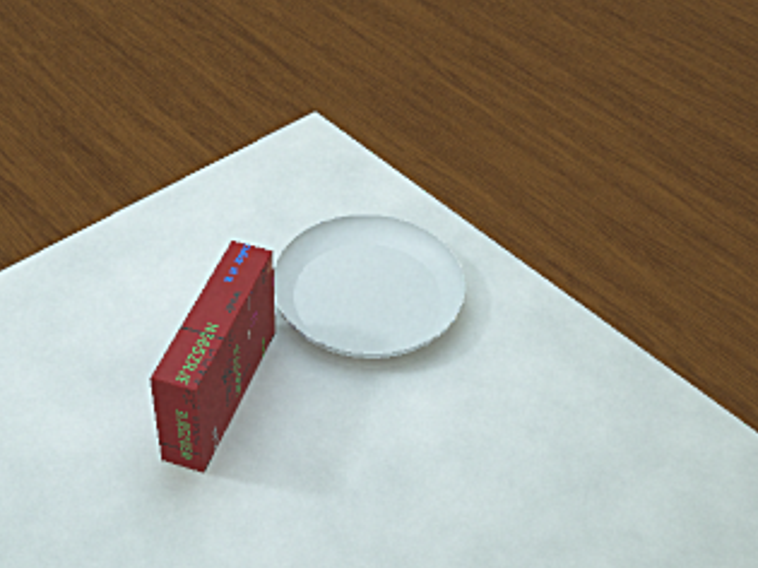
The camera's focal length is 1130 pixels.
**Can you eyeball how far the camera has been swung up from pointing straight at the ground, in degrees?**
44

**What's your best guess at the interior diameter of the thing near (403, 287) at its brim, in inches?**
6.1

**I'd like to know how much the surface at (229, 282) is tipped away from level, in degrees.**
0

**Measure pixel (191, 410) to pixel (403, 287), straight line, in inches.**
9.8

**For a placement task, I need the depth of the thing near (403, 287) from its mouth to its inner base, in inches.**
0.7

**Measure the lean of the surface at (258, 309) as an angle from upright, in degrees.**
0

